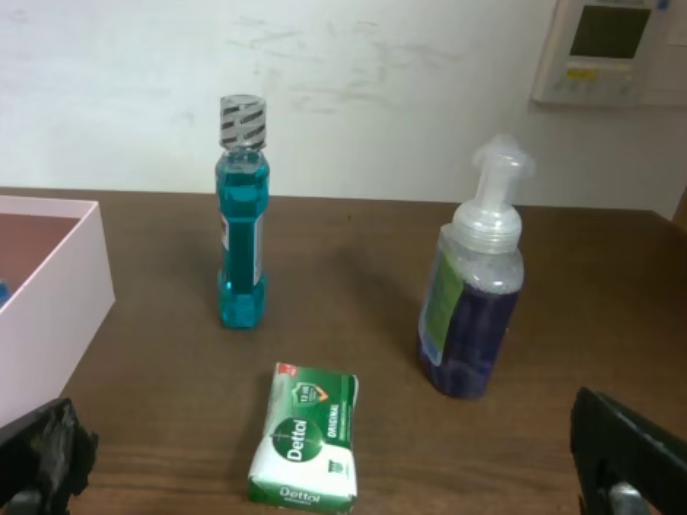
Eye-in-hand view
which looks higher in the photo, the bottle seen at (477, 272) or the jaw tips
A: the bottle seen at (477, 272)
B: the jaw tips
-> A
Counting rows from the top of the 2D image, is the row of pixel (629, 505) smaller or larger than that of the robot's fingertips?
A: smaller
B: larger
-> B
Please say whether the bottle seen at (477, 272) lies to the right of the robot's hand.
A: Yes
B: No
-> A
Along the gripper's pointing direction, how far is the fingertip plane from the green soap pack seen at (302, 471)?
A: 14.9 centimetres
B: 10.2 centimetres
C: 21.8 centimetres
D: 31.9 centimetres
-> B
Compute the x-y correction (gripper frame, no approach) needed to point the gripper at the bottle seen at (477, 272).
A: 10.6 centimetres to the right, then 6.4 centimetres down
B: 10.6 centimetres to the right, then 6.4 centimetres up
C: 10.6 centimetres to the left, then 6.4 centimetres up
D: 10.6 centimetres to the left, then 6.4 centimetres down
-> A
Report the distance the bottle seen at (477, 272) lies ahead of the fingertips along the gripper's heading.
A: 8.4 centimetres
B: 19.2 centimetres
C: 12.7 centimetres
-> B
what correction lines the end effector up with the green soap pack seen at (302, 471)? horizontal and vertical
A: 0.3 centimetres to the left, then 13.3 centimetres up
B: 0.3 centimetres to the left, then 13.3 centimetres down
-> B
